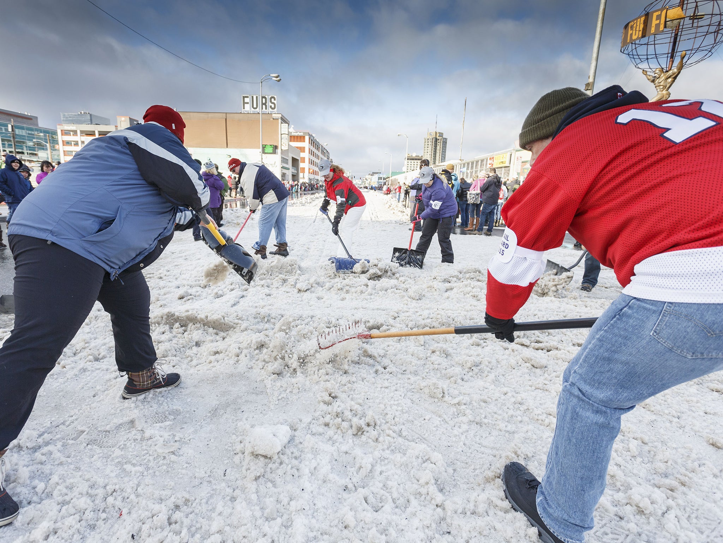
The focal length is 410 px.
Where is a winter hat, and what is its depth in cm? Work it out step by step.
Position in the image: (549, 114)
Edge pixels: (520, 141), (578, 88)
Size in the image = sqrt((578 - 520)**2 + (141 - 88)**2) = 79 px
Real size ~ 25.4 cm
Depth = focal length * real size / size in the image = 410 * 25.4 / 79 = 131.8 cm
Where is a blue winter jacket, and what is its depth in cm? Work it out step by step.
Position in the image: (116, 198)
Edge pixels: (9, 234), (197, 166)
Size in the image = sqrt((197 - 9)**2 + (234 - 166)**2) = 200 px
Real size ~ 68.0 cm
Depth = focal length * real size / size in the image = 410 * 68.0 / 200 = 139.4 cm
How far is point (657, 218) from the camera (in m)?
0.989
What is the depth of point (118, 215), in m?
1.374
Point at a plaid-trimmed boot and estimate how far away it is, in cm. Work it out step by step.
Position in the image: (148, 381)
Edge pixels: (123, 387), (179, 374)
Size in the image = sqrt((179 - 123)**2 + (387 - 374)**2) = 57 px
Real size ~ 25.3 cm
Depth = focal length * real size / size in the image = 410 * 25.3 / 57 = 182.0 cm
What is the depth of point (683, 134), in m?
0.982
